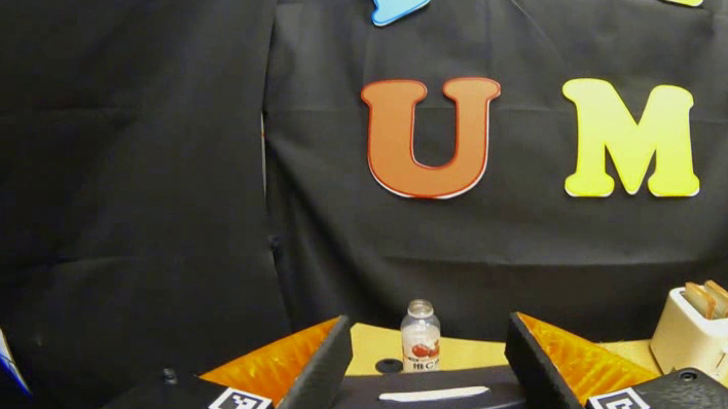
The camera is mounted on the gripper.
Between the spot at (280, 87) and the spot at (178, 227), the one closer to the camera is the spot at (178, 227).
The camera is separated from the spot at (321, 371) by ten centimetres.
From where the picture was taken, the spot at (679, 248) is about forty-seven centimetres away.
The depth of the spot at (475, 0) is sixty-one centimetres.
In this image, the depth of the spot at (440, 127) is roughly sixty-eight centimetres.
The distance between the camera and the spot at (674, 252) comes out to forty-seven centimetres.
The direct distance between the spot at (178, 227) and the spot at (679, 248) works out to one hundred eleven centimetres.
